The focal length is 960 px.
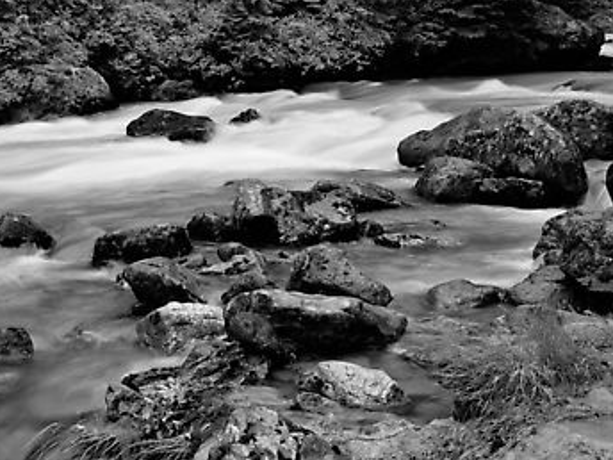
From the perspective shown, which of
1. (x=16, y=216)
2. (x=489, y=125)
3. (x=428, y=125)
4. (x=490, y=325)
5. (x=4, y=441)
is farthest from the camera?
(x=428, y=125)

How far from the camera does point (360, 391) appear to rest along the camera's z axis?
13.9ft

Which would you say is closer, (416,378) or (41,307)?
(416,378)

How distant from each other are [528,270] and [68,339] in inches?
120

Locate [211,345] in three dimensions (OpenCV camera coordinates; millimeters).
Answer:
(-491, 589, 4889)

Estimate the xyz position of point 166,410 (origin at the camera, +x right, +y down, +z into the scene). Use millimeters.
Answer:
(-621, 802, 4208)

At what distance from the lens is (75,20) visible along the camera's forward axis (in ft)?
45.7

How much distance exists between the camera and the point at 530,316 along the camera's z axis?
5.10 metres

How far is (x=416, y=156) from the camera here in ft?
33.0

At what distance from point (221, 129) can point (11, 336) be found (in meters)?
7.01

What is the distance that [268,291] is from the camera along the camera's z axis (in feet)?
15.7

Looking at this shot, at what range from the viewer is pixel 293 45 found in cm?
1521

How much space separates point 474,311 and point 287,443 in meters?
2.31

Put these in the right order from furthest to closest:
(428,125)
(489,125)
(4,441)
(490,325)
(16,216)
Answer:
(428,125), (489,125), (16,216), (490,325), (4,441)

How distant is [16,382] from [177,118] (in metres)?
7.08

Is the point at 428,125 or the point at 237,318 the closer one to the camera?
the point at 237,318

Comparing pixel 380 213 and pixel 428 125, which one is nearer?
pixel 380 213

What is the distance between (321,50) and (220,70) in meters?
1.86

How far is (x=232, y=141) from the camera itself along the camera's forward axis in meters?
11.4

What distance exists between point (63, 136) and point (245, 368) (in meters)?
7.88

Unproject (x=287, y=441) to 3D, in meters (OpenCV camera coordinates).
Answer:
(-0.07, 0.78, 3.55)

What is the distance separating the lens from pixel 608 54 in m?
18.4

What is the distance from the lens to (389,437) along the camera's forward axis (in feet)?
12.7
